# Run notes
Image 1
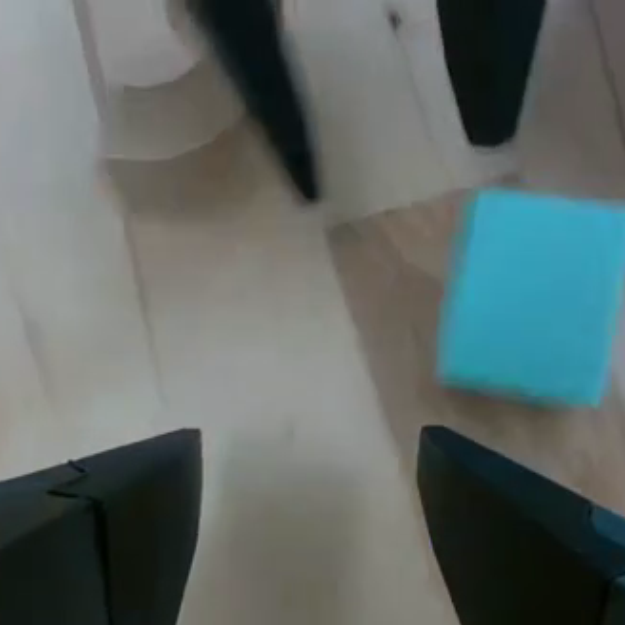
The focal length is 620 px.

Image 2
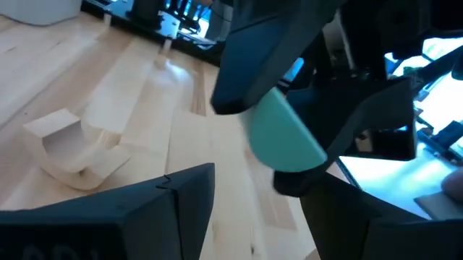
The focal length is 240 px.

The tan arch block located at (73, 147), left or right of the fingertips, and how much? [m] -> Left: 0.130 meters
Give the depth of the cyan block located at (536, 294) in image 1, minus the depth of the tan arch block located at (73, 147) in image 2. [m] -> -0.057 meters
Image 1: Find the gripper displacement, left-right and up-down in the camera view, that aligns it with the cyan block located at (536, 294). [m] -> Right: 0.043 meters, then up: 0.025 meters
